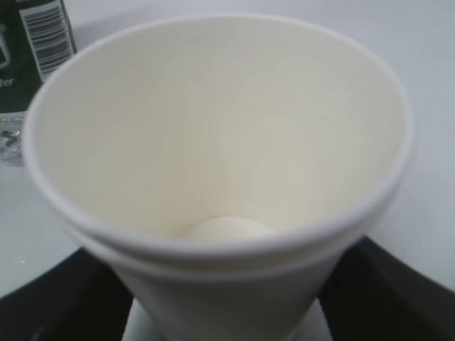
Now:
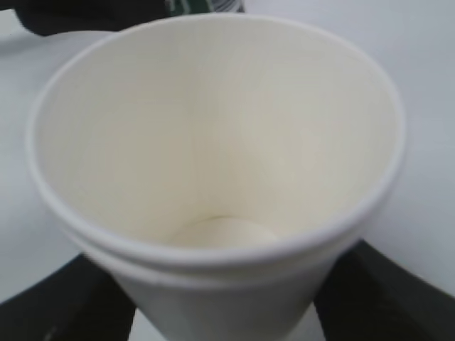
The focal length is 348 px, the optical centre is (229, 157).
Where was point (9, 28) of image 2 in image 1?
out of view
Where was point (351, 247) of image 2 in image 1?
on the gripper
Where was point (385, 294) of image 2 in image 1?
on the gripper
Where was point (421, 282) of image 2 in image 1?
on the gripper
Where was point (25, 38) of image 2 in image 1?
out of view
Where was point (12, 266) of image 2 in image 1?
out of view
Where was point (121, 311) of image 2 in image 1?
on the gripper
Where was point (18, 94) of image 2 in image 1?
out of view
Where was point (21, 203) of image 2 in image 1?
out of view
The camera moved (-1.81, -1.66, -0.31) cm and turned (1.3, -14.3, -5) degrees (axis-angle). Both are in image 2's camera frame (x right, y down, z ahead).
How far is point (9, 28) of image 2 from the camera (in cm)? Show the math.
In image 1: out of view, so can't triangulate
Depth ≈ 53.3 cm
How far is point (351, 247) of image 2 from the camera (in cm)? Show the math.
In image 1: it moves with the camera, so can't triangulate
Depth ≈ 9.2 cm
